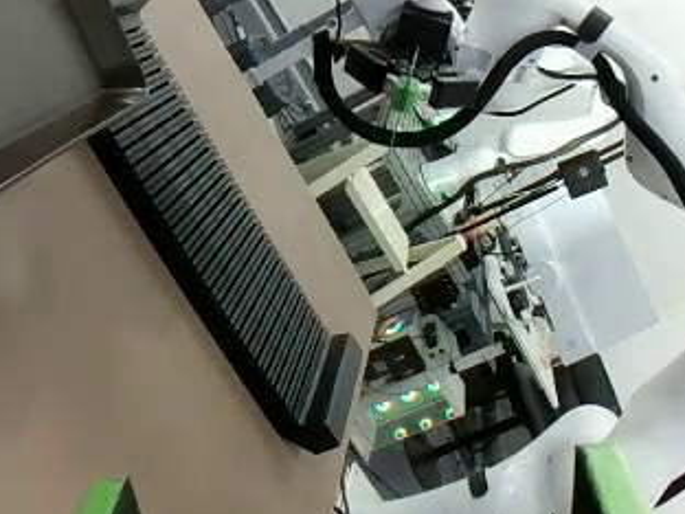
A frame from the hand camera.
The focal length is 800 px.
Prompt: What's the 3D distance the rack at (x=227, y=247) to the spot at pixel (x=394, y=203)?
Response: Approximately 174 centimeters.

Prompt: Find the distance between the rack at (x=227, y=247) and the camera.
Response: Looks like 75 centimeters.

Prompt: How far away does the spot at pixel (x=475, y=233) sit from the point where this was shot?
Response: Roughly 248 centimeters from the viewpoint.

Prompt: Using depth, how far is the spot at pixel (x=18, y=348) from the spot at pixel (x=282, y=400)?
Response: It comes to 30 centimeters.

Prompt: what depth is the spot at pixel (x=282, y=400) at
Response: It's about 72 centimeters away.

